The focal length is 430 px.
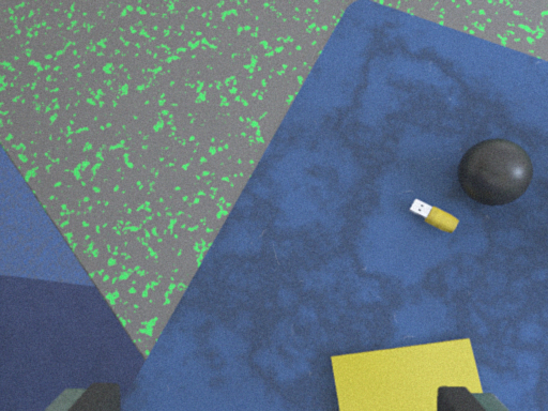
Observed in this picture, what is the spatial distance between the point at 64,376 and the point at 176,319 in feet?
1.79

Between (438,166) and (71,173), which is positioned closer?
(438,166)

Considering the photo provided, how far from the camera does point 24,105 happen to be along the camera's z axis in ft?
1.23

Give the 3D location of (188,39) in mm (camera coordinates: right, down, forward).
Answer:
(-72, -140, 366)

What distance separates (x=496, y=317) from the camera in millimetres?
275

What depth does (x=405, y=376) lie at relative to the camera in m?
0.27

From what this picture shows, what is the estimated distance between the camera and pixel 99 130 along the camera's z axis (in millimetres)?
358

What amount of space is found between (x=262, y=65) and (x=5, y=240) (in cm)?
129.3

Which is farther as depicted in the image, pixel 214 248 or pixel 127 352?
pixel 127 352

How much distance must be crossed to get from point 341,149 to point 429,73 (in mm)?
87

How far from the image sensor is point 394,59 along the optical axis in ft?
1.08

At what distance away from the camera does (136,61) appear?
1.209 ft

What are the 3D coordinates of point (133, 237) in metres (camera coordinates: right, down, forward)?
(-0.107, 0.024, 0.329)

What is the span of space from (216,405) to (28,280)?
2.325 feet

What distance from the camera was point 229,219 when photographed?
1.049 ft

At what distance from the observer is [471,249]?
0.944 feet

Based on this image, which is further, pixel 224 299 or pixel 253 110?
pixel 253 110

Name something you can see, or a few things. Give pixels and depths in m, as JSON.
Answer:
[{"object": "ball", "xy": [495, 171], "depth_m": 0.257}, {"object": "plug", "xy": [435, 216], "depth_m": 0.286}]
